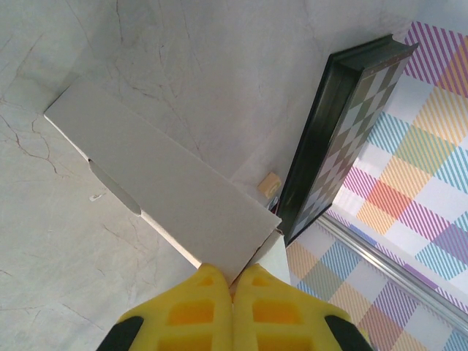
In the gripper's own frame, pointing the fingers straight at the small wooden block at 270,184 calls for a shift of 5.6 cm to the right and 10.9 cm down.
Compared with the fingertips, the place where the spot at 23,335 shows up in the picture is lower.
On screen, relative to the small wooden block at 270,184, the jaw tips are lower.
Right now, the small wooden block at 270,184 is 30.4 cm from the gripper tips.
